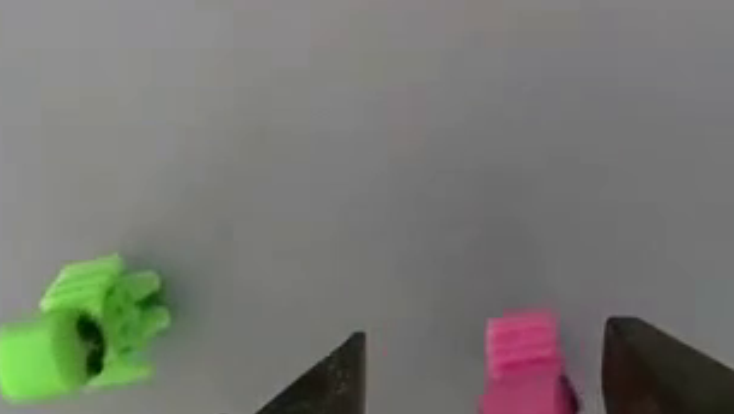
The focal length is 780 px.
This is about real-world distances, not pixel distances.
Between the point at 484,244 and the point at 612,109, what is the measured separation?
28 millimetres

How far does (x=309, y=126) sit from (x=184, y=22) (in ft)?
0.085

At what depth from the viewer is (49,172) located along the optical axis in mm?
132

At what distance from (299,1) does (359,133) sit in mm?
23

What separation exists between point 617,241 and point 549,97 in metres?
0.025

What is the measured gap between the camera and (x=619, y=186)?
0.119 metres

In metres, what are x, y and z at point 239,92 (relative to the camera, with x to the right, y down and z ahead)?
(-0.020, -0.018, 0.126)

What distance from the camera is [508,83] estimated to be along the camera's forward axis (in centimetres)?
11.9

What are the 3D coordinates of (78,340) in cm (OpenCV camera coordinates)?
(-3.9, 1.8, 10.7)

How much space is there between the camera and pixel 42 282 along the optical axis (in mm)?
135

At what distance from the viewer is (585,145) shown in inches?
4.67

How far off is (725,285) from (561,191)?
0.096 feet

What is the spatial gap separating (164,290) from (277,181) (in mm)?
27

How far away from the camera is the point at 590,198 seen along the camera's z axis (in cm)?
12.0

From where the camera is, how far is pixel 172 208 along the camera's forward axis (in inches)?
5.11

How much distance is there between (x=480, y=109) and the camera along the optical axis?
0.120 metres

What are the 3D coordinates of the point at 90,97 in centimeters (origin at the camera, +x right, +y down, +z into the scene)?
(-4.5, -1.8, 12.9)

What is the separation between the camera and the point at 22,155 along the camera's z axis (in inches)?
5.22
